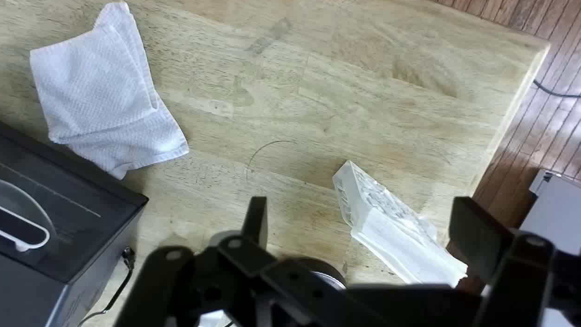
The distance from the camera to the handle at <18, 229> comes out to three hundred fifty-three millimetres.
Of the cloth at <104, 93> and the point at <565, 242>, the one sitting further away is the point at <565, 242>.
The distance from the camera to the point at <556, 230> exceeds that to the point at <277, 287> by one thousand one hundred twenty-two millimetres.
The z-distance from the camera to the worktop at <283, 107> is five hundred fifteen millimetres.
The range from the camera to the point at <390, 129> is five hundred twenty-three millimetres.
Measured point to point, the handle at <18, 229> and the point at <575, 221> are one thousand four hundred ninety-one millimetres apart.
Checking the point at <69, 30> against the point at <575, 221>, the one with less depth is the point at <69, 30>.
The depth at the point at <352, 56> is four hundred eighty-nine millimetres.
